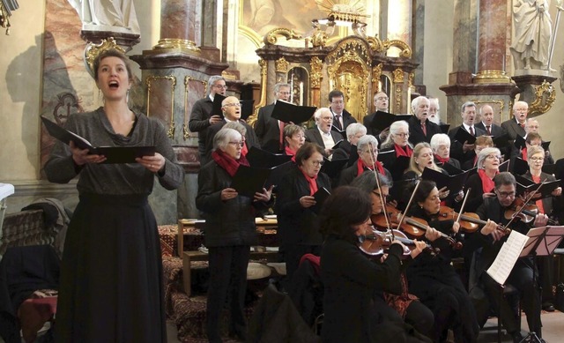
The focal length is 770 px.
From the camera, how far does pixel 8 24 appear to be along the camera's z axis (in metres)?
6.85

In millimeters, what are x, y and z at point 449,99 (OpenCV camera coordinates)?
(2772, -1193, 12680)

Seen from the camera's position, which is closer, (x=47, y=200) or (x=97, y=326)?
(x=97, y=326)

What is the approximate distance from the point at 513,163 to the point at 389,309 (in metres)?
3.90

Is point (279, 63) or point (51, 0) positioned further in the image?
point (279, 63)

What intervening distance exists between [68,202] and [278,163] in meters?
3.62

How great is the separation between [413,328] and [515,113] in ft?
19.0

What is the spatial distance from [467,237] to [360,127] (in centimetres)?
176

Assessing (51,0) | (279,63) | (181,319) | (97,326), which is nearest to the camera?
(97,326)

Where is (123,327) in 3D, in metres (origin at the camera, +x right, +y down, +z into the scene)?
(-0.67, 0.66, 3.27)

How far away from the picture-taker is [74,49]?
896 cm

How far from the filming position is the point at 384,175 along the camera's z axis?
6.11 meters

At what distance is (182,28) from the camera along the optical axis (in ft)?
29.8

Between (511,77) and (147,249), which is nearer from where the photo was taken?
(147,249)

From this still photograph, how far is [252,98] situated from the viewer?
1141 cm

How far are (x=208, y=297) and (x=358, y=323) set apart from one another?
198 cm

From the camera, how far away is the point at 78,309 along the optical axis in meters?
3.27

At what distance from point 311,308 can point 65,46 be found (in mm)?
5385

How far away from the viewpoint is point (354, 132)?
24.3ft

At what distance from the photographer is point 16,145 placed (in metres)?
8.81

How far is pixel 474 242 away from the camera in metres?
6.10

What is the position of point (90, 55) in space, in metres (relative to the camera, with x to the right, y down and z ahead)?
(-2.11, -1.28, 8.45)

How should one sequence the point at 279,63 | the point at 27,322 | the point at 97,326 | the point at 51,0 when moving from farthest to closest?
the point at 279,63 → the point at 51,0 → the point at 27,322 → the point at 97,326
